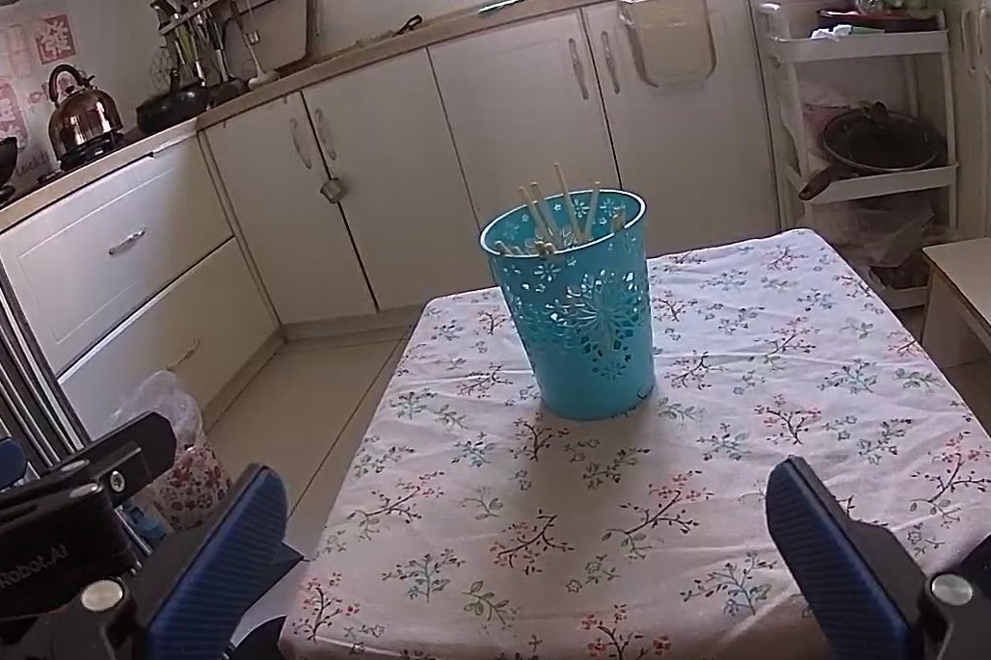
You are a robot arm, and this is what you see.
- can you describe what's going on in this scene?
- it's a kitchen with pale cabinets, a kettle on the counter and a white shelf rack holding a pan. in front is a table with a patterned cloth, and a blue-green container with thin sticks in it stands on top. two blue gripper fingers reach in from the bottom of the view, with nothing between their tips.
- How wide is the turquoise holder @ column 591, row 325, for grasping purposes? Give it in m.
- 0.111 meters.
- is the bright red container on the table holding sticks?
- it holds sticks, but it's turquoise
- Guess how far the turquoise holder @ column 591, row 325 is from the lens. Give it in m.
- 0.431 meters.
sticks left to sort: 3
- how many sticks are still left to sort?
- there are 3 sticks left to sort.
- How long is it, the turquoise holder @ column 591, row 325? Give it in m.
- 0.197 meters.
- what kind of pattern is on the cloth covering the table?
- little floral sprigs and branches
